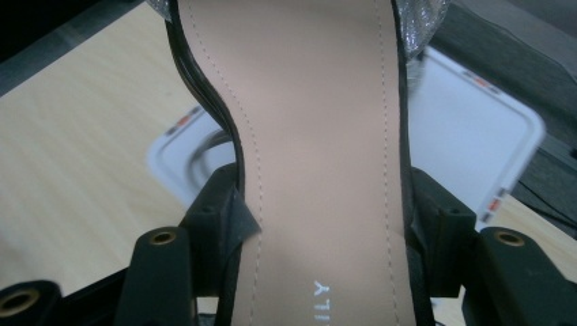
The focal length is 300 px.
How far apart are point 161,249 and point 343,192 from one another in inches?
1.87

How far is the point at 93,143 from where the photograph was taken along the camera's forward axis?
16.80 inches

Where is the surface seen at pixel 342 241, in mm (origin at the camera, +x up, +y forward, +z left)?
(-21, 78, -14)

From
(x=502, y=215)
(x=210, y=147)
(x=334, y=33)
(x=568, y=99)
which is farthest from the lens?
(x=568, y=99)

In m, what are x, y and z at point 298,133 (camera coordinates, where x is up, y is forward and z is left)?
(0.009, 0.087, -0.003)

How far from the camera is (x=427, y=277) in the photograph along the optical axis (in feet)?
0.241

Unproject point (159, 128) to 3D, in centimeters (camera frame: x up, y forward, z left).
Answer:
(5.1, 43.6, 18.9)

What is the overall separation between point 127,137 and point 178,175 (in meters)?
0.252

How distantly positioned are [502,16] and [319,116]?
1.644 metres

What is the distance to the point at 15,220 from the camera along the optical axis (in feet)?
1.279

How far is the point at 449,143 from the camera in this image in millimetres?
252

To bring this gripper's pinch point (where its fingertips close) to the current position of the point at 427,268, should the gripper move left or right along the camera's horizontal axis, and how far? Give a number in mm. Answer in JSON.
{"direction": "right", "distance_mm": 26}

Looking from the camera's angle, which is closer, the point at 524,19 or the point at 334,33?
the point at 334,33

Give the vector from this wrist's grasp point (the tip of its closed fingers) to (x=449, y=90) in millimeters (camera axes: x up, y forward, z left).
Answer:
(73, 157, -139)

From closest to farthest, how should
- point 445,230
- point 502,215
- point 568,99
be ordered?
point 445,230, point 502,215, point 568,99

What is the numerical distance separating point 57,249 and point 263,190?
42.8 cm

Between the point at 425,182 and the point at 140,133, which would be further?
the point at 140,133

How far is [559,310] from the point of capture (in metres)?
0.047

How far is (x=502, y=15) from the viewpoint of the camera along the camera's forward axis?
4.236 feet

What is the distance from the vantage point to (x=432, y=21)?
10.3 centimetres

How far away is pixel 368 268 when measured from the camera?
75 millimetres

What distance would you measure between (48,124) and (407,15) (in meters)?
0.518

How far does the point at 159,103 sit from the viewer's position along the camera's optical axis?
45.1 cm

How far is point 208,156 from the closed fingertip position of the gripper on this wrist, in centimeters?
14.7

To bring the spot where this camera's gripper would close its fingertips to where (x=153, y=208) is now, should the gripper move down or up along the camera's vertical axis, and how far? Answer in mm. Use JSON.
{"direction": "down", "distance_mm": 55}

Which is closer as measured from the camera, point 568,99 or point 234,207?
point 234,207

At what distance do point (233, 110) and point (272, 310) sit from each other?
0.184 ft
